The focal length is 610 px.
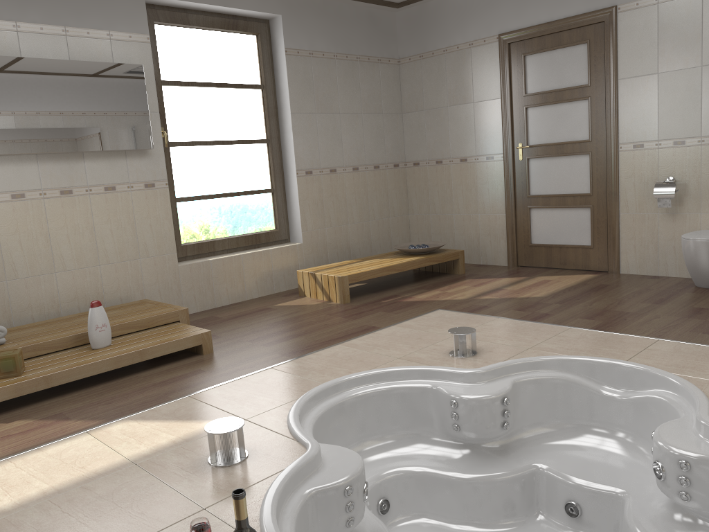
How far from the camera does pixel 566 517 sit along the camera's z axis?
276 cm

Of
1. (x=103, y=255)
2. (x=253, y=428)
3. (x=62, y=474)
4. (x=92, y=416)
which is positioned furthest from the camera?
(x=103, y=255)

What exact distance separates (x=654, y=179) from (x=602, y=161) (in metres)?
0.45

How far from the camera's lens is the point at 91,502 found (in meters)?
2.07

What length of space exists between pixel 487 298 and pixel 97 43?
3331 mm

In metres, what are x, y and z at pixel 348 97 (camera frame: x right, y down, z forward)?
(-0.06, -1.64, 5.97)

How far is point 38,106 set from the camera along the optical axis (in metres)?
3.97

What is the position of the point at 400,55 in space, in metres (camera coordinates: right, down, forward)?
(0.48, -2.19, 6.41)

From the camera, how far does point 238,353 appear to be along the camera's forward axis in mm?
3689

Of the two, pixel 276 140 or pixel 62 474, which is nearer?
pixel 62 474

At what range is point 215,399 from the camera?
2.95 m

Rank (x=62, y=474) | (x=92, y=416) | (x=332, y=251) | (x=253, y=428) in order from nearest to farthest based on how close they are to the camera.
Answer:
(x=62, y=474) → (x=253, y=428) → (x=92, y=416) → (x=332, y=251)

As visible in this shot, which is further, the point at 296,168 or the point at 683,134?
the point at 296,168

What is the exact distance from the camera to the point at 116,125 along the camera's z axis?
4.33 meters

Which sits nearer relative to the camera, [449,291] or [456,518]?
[456,518]

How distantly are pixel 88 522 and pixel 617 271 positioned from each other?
14.7 feet

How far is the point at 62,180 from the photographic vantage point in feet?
13.7

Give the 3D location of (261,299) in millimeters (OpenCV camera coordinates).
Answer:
(-797, 287, 5252)

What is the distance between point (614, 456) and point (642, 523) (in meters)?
0.54

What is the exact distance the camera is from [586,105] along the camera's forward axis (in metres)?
5.13

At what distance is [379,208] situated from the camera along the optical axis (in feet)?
20.8

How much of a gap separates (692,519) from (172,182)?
410 centimetres

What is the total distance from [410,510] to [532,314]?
1671 mm
